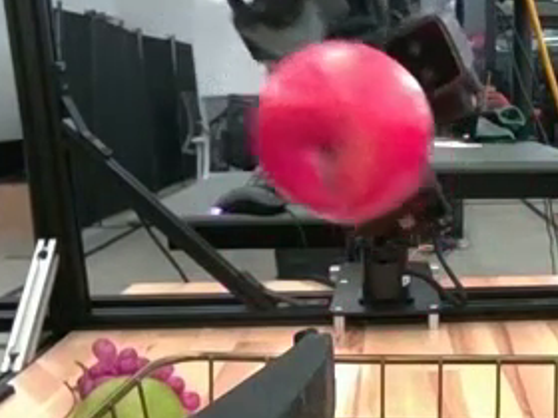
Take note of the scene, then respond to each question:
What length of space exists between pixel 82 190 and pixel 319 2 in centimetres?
55.8

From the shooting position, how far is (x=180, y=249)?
0.782 meters

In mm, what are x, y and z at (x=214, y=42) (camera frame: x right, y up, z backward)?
(-446, 1224, -5068)

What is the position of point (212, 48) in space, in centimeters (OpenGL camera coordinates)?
(-46.2, 118.2, -508.0)

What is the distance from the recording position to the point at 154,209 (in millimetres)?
768

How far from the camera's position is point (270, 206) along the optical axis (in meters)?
1.082

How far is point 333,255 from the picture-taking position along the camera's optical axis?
41.75 inches

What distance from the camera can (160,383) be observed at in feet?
1.512

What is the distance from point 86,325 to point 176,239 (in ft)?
0.458

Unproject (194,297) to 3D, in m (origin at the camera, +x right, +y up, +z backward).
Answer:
(-0.097, -0.108, -0.812)

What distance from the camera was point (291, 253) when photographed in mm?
1066

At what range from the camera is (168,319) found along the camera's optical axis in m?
0.760

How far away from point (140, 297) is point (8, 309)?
143 millimetres

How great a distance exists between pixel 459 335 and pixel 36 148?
1.608 feet

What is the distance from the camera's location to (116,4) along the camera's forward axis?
5017mm

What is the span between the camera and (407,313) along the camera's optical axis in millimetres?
695
